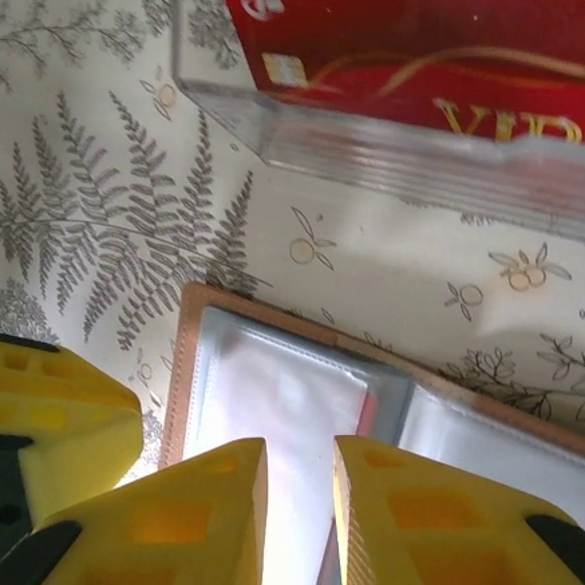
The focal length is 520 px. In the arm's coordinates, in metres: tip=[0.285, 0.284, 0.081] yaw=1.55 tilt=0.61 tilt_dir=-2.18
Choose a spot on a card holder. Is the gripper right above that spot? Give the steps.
Card holder: at (268, 374)
Spot straight below the gripper: (411, 366)
Gap right in the image ≈ -0.043 m
Gap up in the image ≈ -0.007 m
Image right, in the arm's axes = (cos(yaw), sin(yaw)) = (cos(1.55), sin(1.55)) = (0.021, 1.000)
Image up, in the arm's axes = (-sin(yaw), cos(yaw)) = (-1.000, 0.021)
Move = gap right × image right + gap up × image up = -0.043 × (0.021, 1.000) + (-0.007) × (-1.000, 0.021) = (0.006, -0.043) m
Target = tip + move = (0.285, 0.284) + (0.006, -0.043) = (0.291, 0.241) m
Length of the move = √(0.006² + (-0.043)²) = 0.043 m
Lined up (within 0.02 m)? 0.043 ≥ 0.02, so no
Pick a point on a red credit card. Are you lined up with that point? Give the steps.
Red credit card: at (491, 50)
Spot straight below the gripper: (411, 366)
Gap right in the image ≈ 0.026 m
Gap up in the image ≈ 0.074 m
Image right, in the arm's axes = (cos(yaw), sin(yaw)) = (cos(1.55), sin(1.55)) = (0.021, 1.000)
Image up, in the arm's axes = (-sin(yaw), cos(yaw)) = (-1.000, 0.021)
Move = gap right × image right + gap up × image up = 0.026 × (0.021, 1.000) + 0.074 × (-1.000, 0.021) = (-0.073, 0.028) m
Target = tip + move = (0.285, 0.284) + (-0.073, 0.028) = (0.212, 0.312) m
Length of the move = √((-0.073)² + 0.028²) = 0.078 m
Lined up (within 0.02 m)? 0.078 ≥ 0.02, so no
